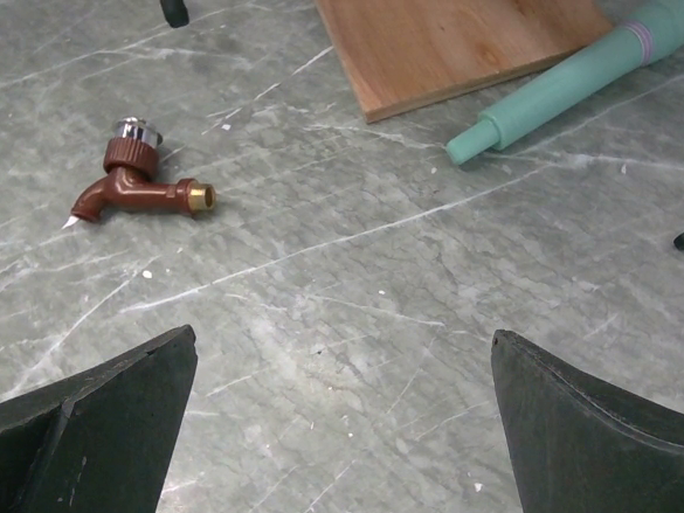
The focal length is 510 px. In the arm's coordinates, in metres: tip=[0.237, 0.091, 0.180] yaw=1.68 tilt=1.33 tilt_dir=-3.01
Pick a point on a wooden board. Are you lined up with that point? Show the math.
Wooden board: pixel (425, 49)
Where the gripper would land if lowered vertically: (378, 438)
Error right in the picture ≈ 0.044 m
Error up in the picture ≈ 0.313 m
Picture right, in the arm's axes = (cos(yaw), sin(yaw)) = (cos(1.68), sin(1.68)) = (-0.109, 0.994)
Picture up, in the arm's axes = (-sin(yaw), cos(yaw)) = (-0.994, -0.109)
Move = error right × picture right + error up × picture up = 0.044 × (-0.109, 0.994) + 0.313 × (-0.994, -0.109) = (-0.316, 0.010) m
Target = tip + move = (0.237, 0.091) + (-0.316, 0.010) = (-0.079, 0.101) m
Length of the move = √((-0.316)² + 0.010²) = 0.316 m
Lined up (within 0.02 m)? 0.316 ≥ 0.02, so no
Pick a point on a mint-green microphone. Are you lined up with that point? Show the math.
Mint-green microphone: pixel (662, 26)
Where the gripper would land if lowered vertically: (378, 438)
Error right in the picture ≈ 0.221 m
Error up in the picture ≈ 0.291 m
Picture right, in the arm's axes = (cos(yaw), sin(yaw)) = (cos(1.68), sin(1.68)) = (-0.109, 0.994)
Picture up, in the arm's axes = (-sin(yaw), cos(yaw)) = (-0.994, -0.109)
Move = error right × picture right + error up × picture up = 0.221 × (-0.109, 0.994) + 0.291 × (-0.994, -0.109) = (-0.313, 0.188) m
Target = tip + move = (0.237, 0.091) + (-0.313, 0.188) = (-0.076, 0.279) m
Length of the move = √((-0.313)² + 0.188²) = 0.365 m
Lined up (within 0.02 m)? 0.365 ≥ 0.02, so no
